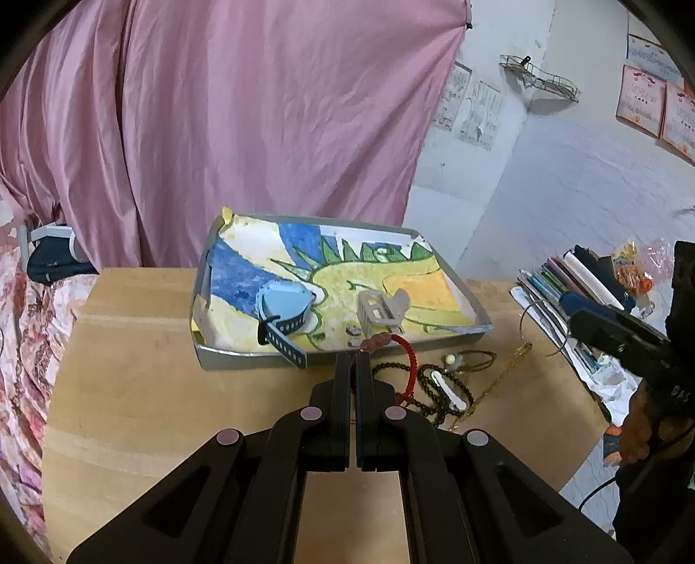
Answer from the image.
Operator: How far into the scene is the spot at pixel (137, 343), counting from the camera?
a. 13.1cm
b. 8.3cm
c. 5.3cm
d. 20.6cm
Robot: d. 20.6cm
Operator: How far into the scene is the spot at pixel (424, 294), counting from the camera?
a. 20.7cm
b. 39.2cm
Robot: b. 39.2cm
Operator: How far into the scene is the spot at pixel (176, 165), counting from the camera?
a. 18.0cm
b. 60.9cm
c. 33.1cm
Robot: b. 60.9cm
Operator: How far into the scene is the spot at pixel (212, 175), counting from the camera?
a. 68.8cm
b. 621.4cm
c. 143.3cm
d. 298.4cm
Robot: a. 68.8cm
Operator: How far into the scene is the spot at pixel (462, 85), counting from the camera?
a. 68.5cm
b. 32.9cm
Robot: a. 68.5cm
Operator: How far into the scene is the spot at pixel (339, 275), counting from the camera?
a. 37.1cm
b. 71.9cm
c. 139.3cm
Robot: a. 37.1cm
